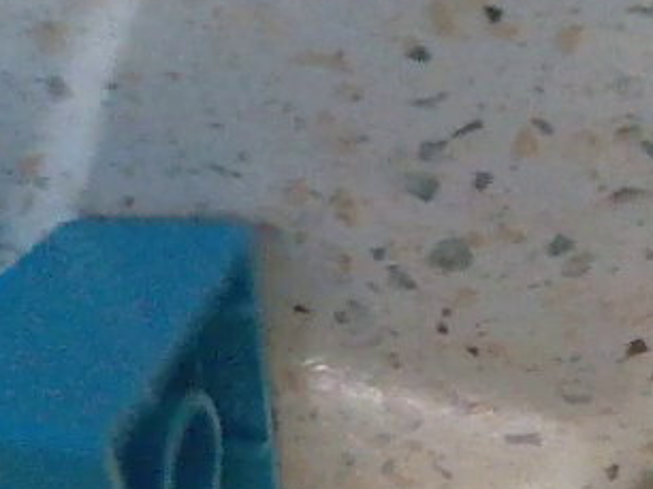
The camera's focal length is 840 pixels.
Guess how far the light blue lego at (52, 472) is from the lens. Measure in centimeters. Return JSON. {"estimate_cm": 5.0}
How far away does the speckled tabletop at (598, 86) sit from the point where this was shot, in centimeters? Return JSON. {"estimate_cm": 6.8}
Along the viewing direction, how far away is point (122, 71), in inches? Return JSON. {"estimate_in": 2.8}
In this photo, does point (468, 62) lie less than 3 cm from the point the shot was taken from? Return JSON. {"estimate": false}
